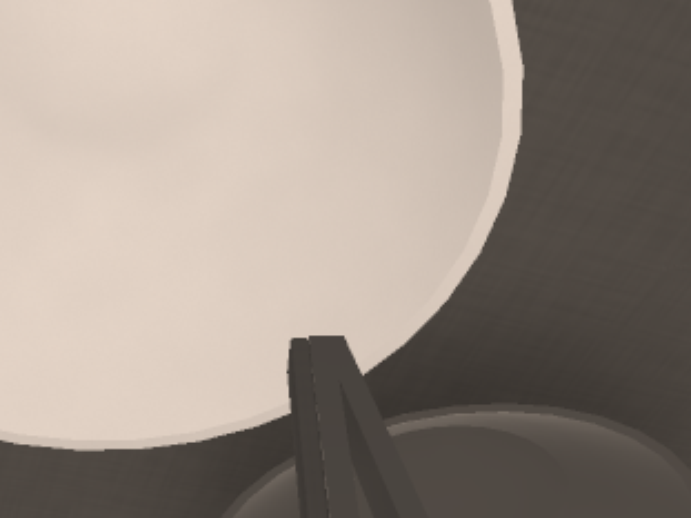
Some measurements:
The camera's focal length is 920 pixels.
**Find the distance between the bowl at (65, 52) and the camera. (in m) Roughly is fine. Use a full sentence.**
Seen from the camera, the bowl at (65, 52) lies at a depth of 0.18 metres.

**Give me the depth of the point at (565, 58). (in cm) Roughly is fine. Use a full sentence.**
The point at (565, 58) sits 20 centimetres from the camera.

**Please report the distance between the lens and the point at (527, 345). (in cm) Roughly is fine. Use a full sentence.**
The estimated depth of the point at (527, 345) from the camera is 26 centimetres.

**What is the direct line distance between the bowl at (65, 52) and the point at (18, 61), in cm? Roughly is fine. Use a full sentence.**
The real-world distance between the bowl at (65, 52) and the point at (18, 61) is approximately 1 centimetre.

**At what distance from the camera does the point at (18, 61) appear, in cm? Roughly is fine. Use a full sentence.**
Seen from the camera, the point at (18, 61) lies at a depth of 18 centimetres.

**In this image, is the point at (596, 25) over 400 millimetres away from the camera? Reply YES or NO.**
NO

